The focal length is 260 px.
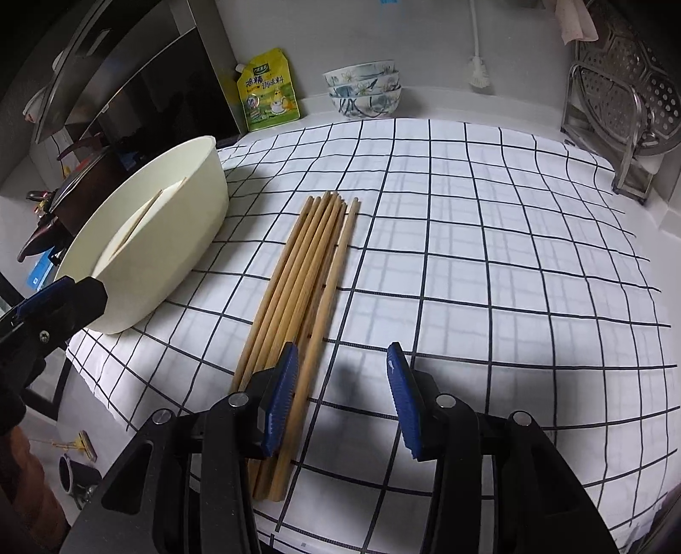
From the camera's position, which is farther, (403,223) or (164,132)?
(164,132)

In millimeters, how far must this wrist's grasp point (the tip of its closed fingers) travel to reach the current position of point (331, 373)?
26

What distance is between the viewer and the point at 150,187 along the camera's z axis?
32.4 centimetres

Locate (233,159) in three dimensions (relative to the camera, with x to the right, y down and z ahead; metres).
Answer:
(-0.186, -0.225, 0.380)

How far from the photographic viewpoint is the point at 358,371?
148 mm

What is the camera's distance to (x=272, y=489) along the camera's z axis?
0.108 m

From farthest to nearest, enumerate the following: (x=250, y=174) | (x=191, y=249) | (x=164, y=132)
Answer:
(x=164, y=132)
(x=250, y=174)
(x=191, y=249)

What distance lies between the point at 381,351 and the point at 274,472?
0.312 feet

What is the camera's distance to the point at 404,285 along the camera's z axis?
176 mm

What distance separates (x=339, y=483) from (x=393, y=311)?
0.110 m

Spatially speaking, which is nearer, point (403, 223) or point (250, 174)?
point (403, 223)

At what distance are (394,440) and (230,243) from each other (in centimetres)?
22.3

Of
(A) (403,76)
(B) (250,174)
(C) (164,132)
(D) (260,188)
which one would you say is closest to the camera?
(D) (260,188)

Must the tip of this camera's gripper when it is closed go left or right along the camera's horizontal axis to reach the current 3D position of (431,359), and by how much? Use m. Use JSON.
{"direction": "right", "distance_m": 0.051}

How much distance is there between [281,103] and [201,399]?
1.763 feet

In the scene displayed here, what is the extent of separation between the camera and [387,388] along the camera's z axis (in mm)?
139

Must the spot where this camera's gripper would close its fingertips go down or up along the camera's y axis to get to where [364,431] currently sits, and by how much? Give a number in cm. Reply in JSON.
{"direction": "down", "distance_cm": 3.9}

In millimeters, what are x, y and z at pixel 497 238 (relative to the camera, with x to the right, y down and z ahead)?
(127, -43, 184)

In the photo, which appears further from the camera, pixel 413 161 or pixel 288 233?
pixel 413 161

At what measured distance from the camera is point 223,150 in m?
0.419

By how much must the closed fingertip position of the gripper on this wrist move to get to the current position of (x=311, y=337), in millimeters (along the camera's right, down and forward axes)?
(-21, -6, 36)

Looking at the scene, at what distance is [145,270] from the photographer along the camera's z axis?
0.171m

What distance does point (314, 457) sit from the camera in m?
0.121

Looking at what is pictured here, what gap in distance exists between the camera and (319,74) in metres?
0.390

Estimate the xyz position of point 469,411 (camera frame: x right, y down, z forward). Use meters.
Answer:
(0.041, 0.038, 0.070)

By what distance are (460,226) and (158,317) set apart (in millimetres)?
287

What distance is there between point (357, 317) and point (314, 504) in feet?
0.390
